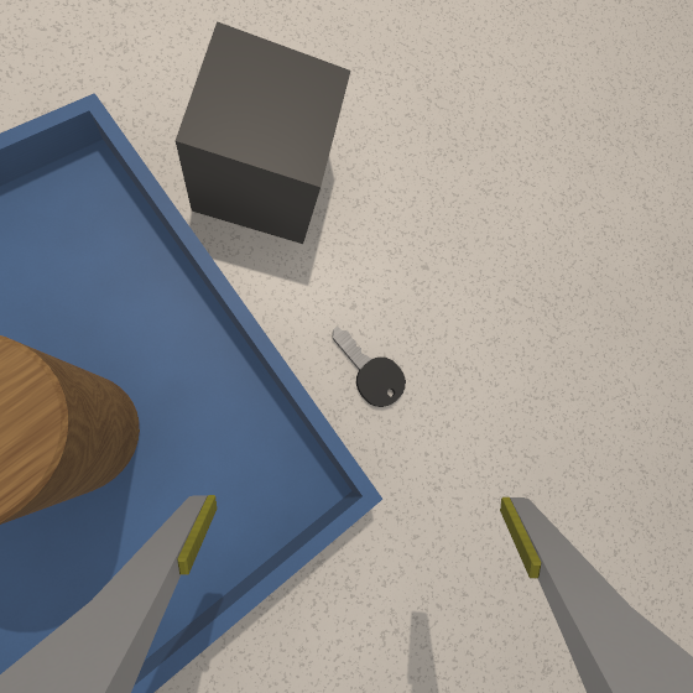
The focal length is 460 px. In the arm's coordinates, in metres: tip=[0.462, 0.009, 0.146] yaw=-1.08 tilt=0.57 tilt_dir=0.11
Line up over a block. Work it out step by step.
Block: pixel (259, 133)
Where the gripper would land: (309, 473)
Error right in the picture: about -0.029 m
Error up in the picture: about 0.132 m
Picture right, in the arm's axes = (cos(yaw), sin(yaw)) = (cos(-1.08), sin(-1.08)) = (0.471, -0.882)
Picture up, in the arm's axes = (-sin(yaw), cos(yaw)) = (0.882, 0.471)
Move = error right * picture right + error up * picture up = -0.029 * (0.471, -0.882) + 0.132 * (0.882, 0.471) = (0.103, 0.088) m
Target = tip + move = (0.462, 0.009) + (0.103, 0.088) = (0.565, 0.097) m
Distance to move = sqrt(0.103^2 + 0.088^2) = 0.135 m
Lined up before moving (within 0.02 m)? 0.135 >= 0.02, so no
